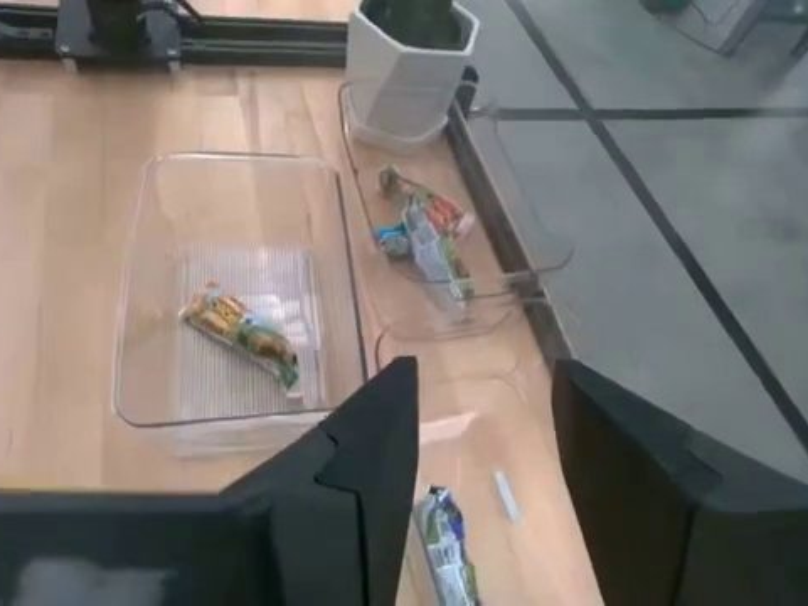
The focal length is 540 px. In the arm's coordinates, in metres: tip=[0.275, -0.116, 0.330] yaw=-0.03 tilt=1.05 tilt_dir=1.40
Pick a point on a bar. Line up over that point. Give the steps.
Bar: pixel (443, 539)
Spot straight below the gripper: below the picture
Offset right in the picture ~ 0.075 m
Offset up in the picture ~ 0.061 m
Picture right, in the arm's axes = (cos(yaw), sin(yaw)) = (cos(-0.03), sin(-0.03)) = (1.000, -0.030)
Picture up, in the arm's axes = (-sin(yaw), cos(yaw)) = (0.030, 1.000)
Move = offset right * picture right + offset up * picture up = 0.075 * (1.000, -0.030) + 0.061 * (0.030, 1.000) = (0.077, 0.059) m
Target = tip + move = (0.275, -0.116) + (0.077, 0.059) = (0.352, -0.057) m
Length of the move = sqrt(0.077**2 + 0.059**2) = 0.097 m
Already lined up (within 0.02 m)? 0.097 >= 0.02, so no
